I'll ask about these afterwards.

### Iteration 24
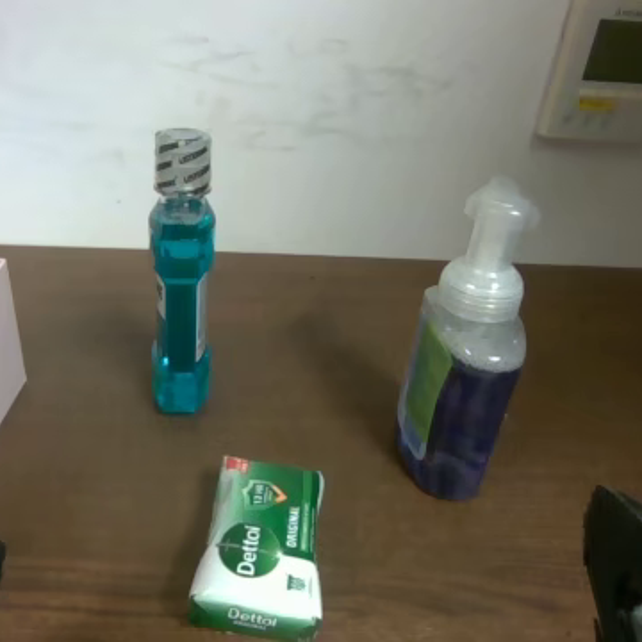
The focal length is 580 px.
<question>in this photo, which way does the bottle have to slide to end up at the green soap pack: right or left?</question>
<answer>left</answer>
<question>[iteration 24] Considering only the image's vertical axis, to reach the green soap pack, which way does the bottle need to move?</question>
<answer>down</answer>
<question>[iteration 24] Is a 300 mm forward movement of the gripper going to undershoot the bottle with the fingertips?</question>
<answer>no</answer>

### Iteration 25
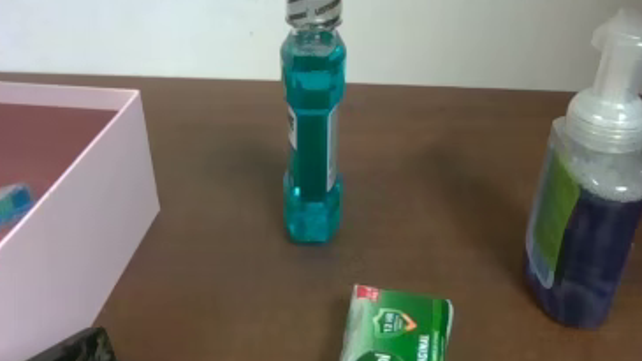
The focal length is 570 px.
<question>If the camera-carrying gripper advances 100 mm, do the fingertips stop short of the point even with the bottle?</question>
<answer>yes</answer>
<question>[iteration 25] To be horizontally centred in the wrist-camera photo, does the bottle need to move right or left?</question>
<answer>left</answer>
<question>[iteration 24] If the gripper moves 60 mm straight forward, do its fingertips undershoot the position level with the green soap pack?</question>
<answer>yes</answer>
